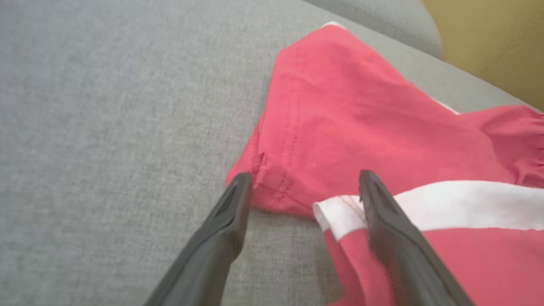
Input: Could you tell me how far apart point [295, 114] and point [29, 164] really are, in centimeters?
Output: 11.0 centimeters
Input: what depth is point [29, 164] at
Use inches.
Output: 4.3 inches
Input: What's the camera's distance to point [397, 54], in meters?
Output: 0.293 meters
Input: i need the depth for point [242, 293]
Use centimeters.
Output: 10.6 centimeters
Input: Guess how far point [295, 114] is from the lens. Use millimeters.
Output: 139 millimeters
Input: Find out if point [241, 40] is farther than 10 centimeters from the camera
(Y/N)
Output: Y
